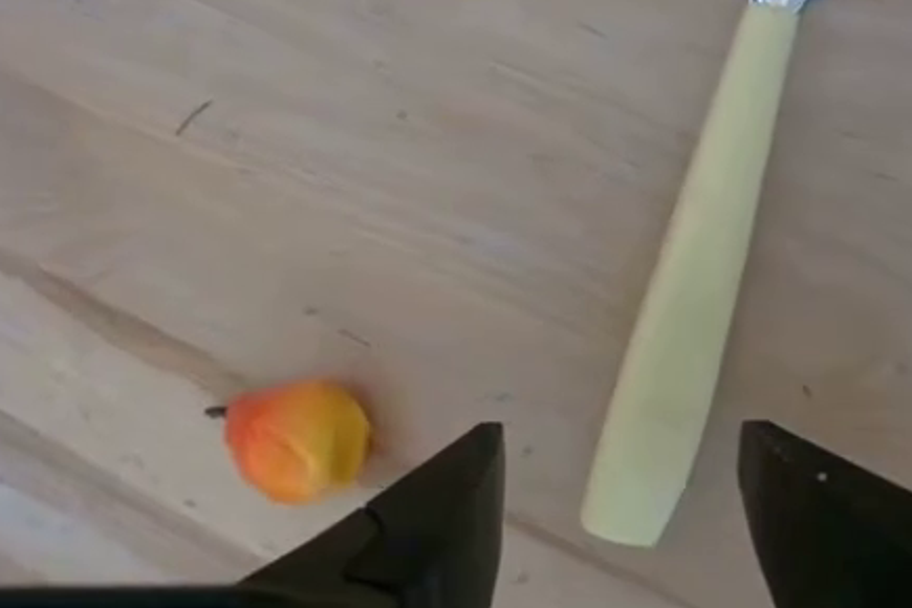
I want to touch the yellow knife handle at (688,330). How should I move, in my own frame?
0.016 metres right, 0.009 metres up, 0.030 metres forward
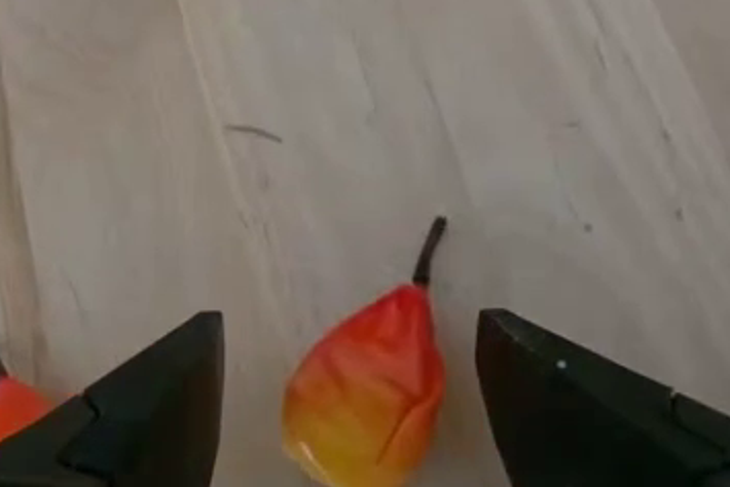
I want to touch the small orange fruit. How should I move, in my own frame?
0.002 metres right, 0.007 metres down, 0.006 metres back
